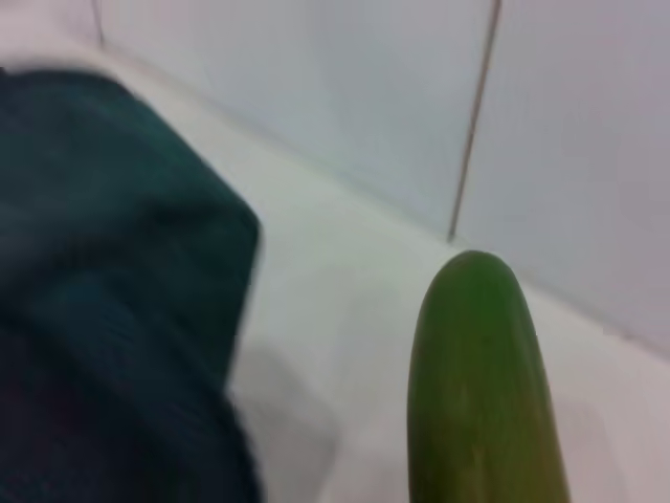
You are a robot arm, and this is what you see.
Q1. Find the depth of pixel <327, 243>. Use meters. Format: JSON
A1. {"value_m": 0.388}

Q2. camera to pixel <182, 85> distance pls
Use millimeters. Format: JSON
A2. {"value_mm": 509}

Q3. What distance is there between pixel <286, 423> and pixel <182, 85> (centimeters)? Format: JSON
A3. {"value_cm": 32.2}

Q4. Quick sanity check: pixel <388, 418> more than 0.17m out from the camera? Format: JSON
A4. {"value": true}

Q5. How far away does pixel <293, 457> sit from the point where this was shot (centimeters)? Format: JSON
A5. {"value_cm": 27.8}

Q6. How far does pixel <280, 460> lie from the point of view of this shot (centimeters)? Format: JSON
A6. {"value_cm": 27.6}

